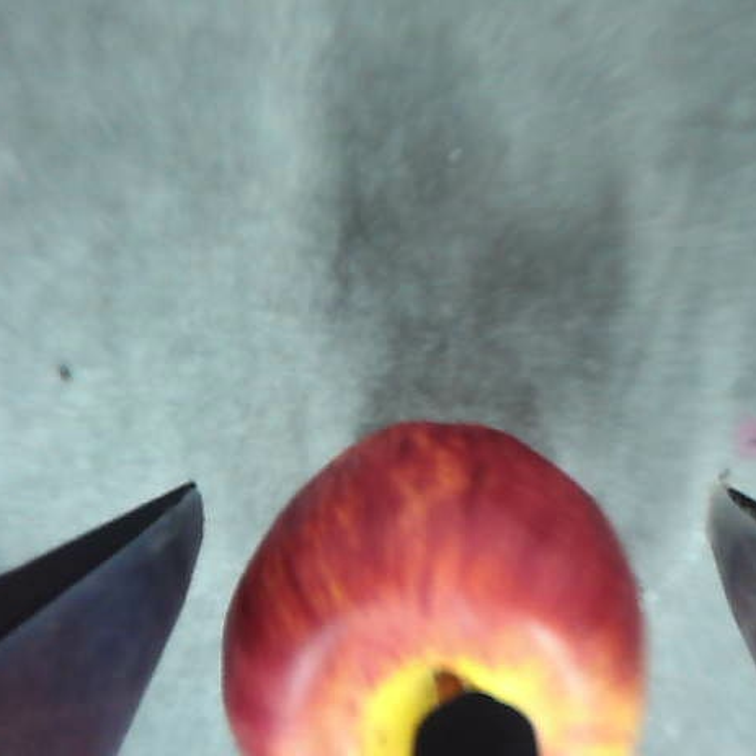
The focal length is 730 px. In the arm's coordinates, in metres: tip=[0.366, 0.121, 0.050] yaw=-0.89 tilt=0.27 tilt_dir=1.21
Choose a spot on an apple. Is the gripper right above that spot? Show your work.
Apple: at (433, 600)
Where the gripper would land: (464, 503)
Gap right in the image ~ 0.000 m
Gap up in the image ~ -0.004 m
Image right, in the arm's axes = (cos(yaw), sin(yaw)) = (cos(-0.89), sin(-0.89)) = (0.629, -0.777)
Image up, in the arm's axes = (-sin(yaw), cos(yaw)) = (0.777, 0.629)
Move = gap right * image right + gap up * image up = 0.000 * (0.629, -0.777) + (-0.004) * (0.777, 0.629) = (-0.003, -0.003) m
Target = tip + move = (0.366, 0.121) + (-0.003, -0.003) = (0.363, 0.118) m
Length of the move = sqrt((-0.003)**2 + (-0.003)**2) = 0.004 m
Lined up (within 0.02 m)? 0.004 < 0.02, so yes
